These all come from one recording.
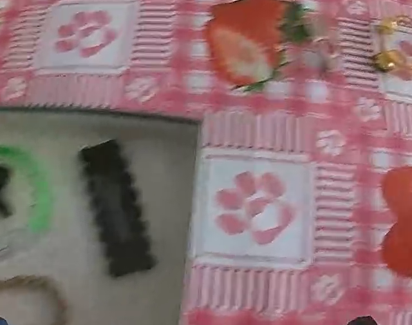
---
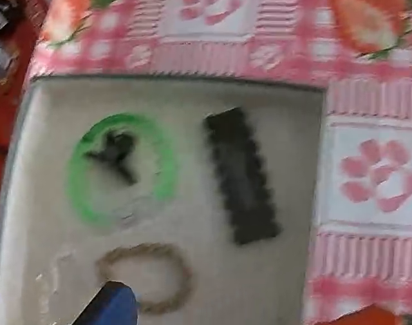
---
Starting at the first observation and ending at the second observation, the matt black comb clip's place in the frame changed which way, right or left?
right
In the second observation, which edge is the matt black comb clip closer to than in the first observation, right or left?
right
